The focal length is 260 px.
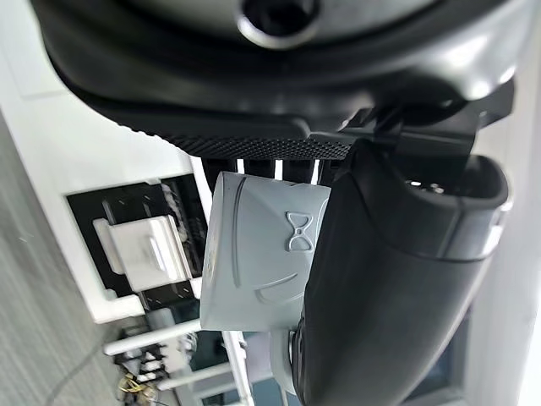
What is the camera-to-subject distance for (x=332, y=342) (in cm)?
7.2

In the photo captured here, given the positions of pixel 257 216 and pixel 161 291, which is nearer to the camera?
pixel 257 216

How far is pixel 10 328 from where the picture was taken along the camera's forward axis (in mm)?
945

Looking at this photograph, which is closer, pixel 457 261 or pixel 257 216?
pixel 457 261

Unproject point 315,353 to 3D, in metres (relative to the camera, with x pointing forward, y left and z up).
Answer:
(0.078, -0.010, -0.042)

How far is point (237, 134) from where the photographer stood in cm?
6.0

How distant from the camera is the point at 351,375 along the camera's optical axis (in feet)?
0.228

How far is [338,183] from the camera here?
6.8cm

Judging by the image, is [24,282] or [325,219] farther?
[24,282]

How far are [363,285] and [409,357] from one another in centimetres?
2.1

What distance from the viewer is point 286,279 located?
98 millimetres

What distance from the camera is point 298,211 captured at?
0.102 m

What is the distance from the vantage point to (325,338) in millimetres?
73

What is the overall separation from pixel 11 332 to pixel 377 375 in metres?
1.412

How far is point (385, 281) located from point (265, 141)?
0.167ft

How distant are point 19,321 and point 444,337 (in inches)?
57.67

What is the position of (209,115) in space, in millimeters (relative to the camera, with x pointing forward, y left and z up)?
(55, 16, 21)

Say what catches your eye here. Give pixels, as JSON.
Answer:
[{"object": "mug", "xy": [262, 254]}]
